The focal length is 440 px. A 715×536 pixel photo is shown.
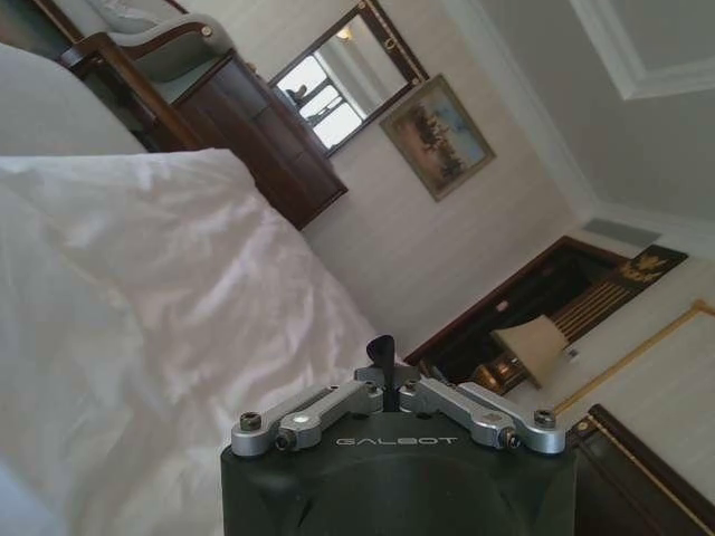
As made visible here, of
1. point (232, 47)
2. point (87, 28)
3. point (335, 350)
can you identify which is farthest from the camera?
point (232, 47)

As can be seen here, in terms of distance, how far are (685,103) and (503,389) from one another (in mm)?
1826

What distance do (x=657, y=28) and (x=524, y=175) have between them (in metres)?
1.483

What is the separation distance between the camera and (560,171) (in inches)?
142.09

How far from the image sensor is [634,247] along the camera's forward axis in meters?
3.074

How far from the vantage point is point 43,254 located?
1.189 ft

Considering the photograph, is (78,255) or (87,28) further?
(87,28)

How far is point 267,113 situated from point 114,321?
8.746 ft

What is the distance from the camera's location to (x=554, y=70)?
9.711 ft

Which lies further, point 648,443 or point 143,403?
point 648,443

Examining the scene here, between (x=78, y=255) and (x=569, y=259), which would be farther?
(x=569, y=259)

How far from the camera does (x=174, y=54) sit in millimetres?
2595

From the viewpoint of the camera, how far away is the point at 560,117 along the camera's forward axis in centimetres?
330.5

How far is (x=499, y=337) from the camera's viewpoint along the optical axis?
263.1cm

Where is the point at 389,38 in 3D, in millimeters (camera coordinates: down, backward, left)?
(-1685, -3137, -216)

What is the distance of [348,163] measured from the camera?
3440mm

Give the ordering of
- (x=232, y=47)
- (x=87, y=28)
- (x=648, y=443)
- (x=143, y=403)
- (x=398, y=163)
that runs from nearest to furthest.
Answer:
(x=143, y=403)
(x=648, y=443)
(x=87, y=28)
(x=232, y=47)
(x=398, y=163)

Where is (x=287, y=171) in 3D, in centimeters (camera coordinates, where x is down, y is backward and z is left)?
(-68.0, -293.0, 47.6)

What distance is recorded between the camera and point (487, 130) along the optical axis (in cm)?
348.3

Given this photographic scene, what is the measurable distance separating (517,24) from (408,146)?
1.092m

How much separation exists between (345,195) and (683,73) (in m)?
2.215

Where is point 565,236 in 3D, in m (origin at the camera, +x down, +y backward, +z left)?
(-0.318, -3.735, -1.759)

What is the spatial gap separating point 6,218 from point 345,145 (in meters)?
3.193
